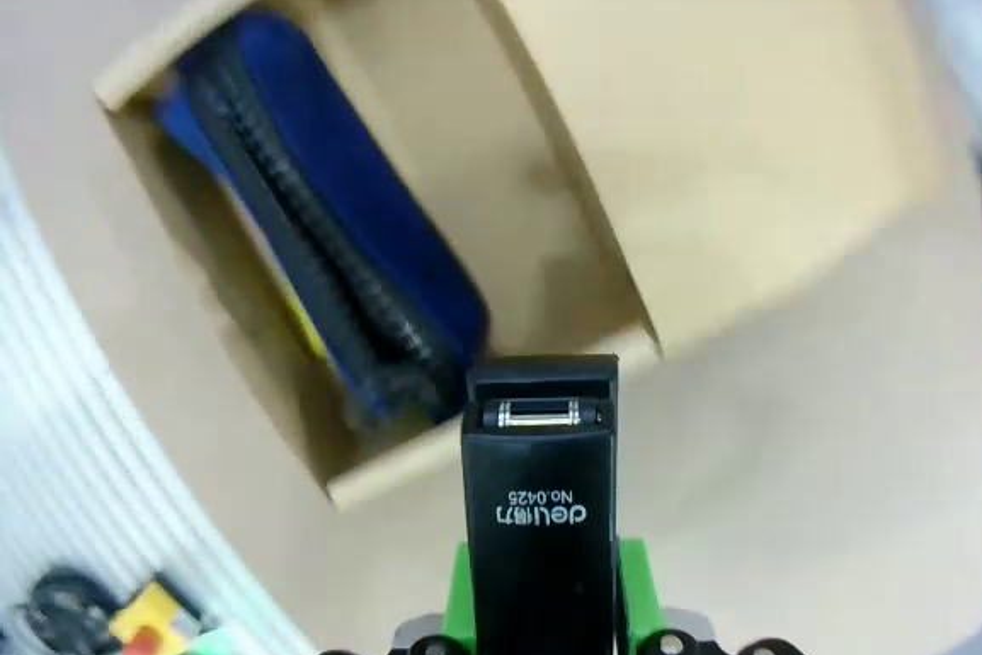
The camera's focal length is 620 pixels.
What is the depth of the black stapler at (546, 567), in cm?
10.9
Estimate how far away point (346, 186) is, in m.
0.257
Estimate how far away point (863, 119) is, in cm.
26.3
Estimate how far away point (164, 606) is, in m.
0.531
